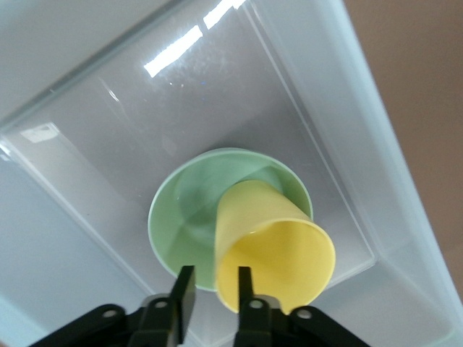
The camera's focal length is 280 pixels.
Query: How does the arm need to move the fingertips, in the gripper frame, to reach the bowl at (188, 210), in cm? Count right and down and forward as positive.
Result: [-2.7, -2.8, 7.2]
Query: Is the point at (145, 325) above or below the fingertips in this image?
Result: below
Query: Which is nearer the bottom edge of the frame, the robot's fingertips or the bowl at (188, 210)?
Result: the robot's fingertips
